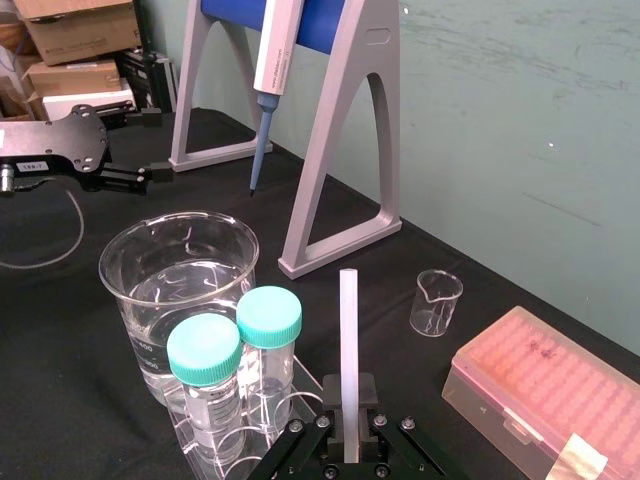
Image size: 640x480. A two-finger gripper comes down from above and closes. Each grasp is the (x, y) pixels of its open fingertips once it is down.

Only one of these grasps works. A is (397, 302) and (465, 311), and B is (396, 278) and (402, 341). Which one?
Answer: A

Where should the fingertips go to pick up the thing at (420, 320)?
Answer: [[399, 297], [465, 319]]

